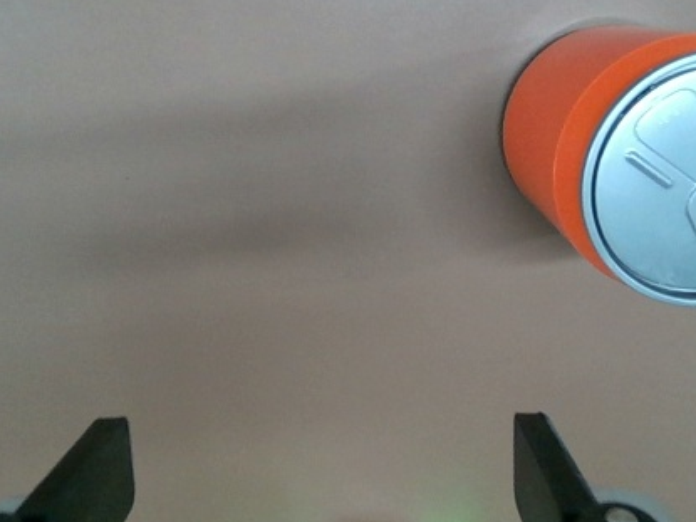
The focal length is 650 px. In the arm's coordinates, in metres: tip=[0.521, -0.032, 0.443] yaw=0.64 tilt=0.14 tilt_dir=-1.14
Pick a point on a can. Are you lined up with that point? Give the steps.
Can: pixel (685, 158)
Going straight down, the gripper lands at: (363, 129)
Error right in the image ~ 0.201 m
Error up in the image ~ 0.014 m (as if seen from straight overhead; perspective puts the point's pixel below the landing spot)
Image right, in the arm's axes = (cos(yaw), sin(yaw)) = (cos(0.64), sin(0.64)) = (0.802, 0.597)
Image up, in the arm's axes = (-sin(yaw), cos(yaw)) = (-0.597, 0.802)
Move = error right * image right + error up * image up = 0.201 * (0.802, 0.597) + 0.014 * (-0.597, 0.802) = (0.153, 0.131) m
New position = tip + move = (0.521, -0.032) + (0.153, 0.131) = (0.674, 0.099) m
Distance to move = sqrt(0.153**2 + 0.131**2) = 0.201 m
Lined up (within 0.02 m)? 0.201 >= 0.02, so no
